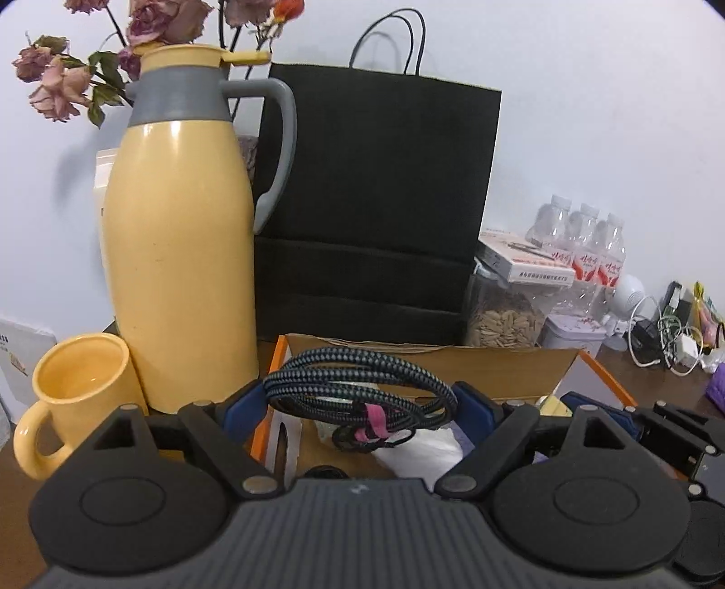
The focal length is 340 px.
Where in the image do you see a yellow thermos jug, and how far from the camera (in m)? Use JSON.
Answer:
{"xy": [181, 254], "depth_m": 0.218}

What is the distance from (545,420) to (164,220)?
243mm

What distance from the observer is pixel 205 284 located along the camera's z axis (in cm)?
23.8

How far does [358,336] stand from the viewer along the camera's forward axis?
40.6 centimetres

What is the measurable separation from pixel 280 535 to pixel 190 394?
25.7cm

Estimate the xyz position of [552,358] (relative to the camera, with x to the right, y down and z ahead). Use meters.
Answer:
(0.210, 0.061, 0.325)

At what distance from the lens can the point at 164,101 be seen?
0.603ft

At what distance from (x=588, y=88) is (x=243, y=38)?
1.717 feet

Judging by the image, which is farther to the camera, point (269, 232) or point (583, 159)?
point (583, 159)

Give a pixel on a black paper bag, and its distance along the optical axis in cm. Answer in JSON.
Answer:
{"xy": [381, 204], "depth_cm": 35.0}

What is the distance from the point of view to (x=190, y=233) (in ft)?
0.711

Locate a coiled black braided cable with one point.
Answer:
[358, 390]

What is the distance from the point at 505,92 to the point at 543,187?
15.6cm

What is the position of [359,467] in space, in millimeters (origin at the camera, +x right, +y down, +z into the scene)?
(-1, 130, 244)

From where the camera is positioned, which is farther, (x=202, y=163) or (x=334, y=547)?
(x=202, y=163)

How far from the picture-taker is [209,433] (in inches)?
3.06

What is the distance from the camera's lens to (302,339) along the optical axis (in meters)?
0.293

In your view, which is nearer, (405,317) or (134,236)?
(134,236)

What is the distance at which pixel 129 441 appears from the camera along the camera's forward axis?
7.7cm

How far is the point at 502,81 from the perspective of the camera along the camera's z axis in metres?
0.373
